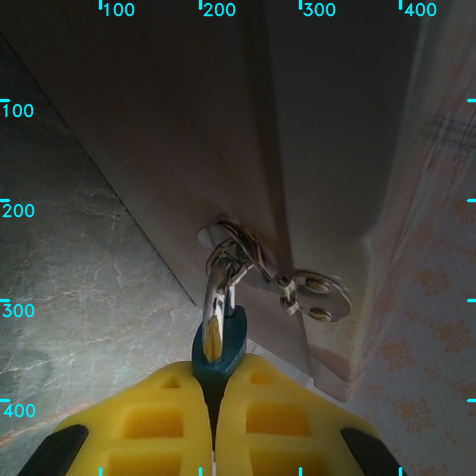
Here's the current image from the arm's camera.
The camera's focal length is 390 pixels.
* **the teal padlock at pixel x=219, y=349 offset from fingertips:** Right 0.1 inches; up 0.6 inches; back 0.2 inches
